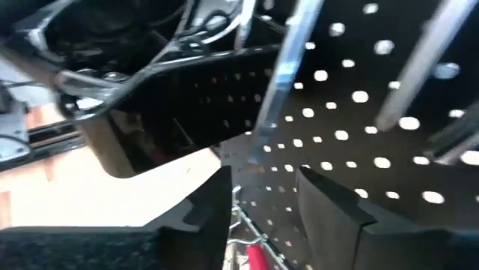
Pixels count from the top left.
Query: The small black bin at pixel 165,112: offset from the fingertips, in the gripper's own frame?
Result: 0.044 m to the left; 0.029 m up; 0.006 m forward
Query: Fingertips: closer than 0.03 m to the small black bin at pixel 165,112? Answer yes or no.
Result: no
